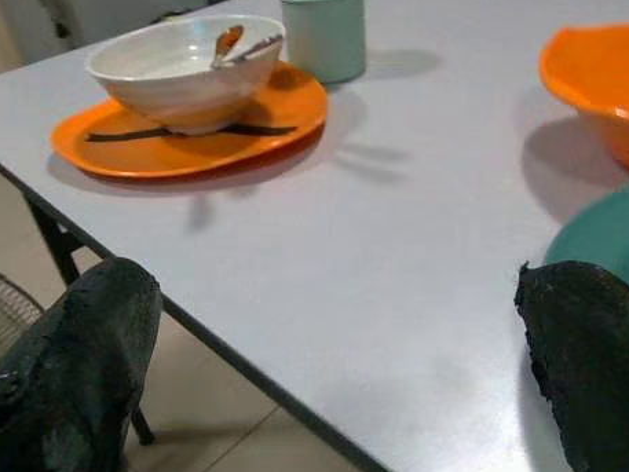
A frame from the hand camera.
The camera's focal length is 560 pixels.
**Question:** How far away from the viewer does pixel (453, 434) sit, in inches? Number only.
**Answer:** 8.4

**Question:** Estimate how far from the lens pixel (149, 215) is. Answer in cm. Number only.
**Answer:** 37.0

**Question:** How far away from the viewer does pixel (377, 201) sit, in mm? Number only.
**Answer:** 351

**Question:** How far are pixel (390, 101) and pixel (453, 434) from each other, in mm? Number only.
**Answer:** 317

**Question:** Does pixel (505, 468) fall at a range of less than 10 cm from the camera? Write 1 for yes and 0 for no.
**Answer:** 0

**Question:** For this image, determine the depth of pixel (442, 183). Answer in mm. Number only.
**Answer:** 358

